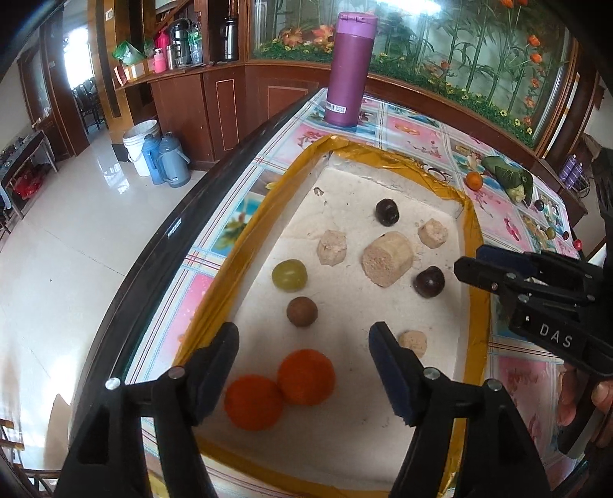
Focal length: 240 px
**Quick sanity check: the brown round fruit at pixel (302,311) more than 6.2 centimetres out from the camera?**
Yep.

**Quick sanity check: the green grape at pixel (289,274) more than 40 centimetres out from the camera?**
Nope.

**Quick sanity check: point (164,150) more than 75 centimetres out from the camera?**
Yep.

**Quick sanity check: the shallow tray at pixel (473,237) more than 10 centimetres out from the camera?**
Yep.

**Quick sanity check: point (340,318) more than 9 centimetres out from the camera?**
Yep.

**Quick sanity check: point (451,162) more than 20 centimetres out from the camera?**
Yep.

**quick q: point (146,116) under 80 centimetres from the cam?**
Nope.

